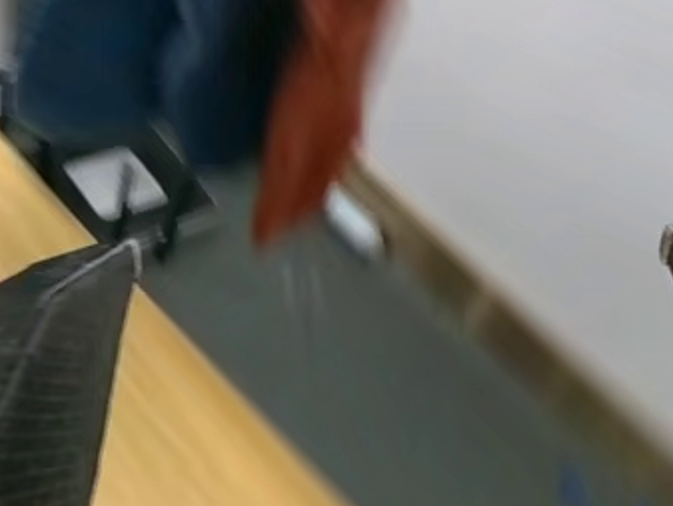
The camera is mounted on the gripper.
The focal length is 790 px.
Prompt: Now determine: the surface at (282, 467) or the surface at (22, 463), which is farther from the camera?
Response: surface at (282, 467)

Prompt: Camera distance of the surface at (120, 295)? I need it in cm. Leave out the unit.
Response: 9.8

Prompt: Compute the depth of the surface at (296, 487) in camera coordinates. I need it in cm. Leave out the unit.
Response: 23.1

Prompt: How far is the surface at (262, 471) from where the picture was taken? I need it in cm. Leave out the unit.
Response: 23.1

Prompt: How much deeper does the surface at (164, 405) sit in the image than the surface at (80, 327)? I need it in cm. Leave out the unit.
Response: 15.5

